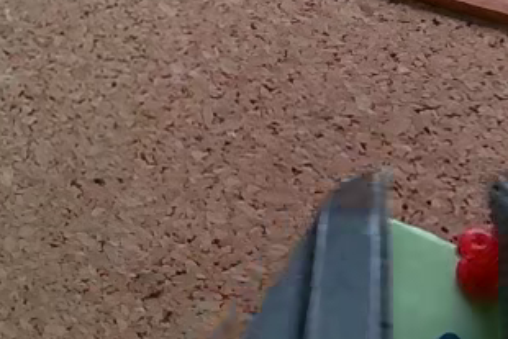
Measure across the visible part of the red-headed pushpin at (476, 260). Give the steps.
True size ≈ 1.1 cm
Edge pixels: (476, 228), (476, 300)
Size in the image = 300 - 228 = 72 px
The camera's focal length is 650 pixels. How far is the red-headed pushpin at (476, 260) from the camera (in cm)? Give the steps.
Distance = focal length · true size / size in the image = 650 · 1.1 / 72 = 9.9 cm
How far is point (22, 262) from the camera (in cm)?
10.8
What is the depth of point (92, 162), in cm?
11.8
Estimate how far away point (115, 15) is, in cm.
13.6
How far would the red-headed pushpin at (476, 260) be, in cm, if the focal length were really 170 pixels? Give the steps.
Distance = focal length · true size / size in the image = 170 · 1.1 / 72 = 2.6 cm
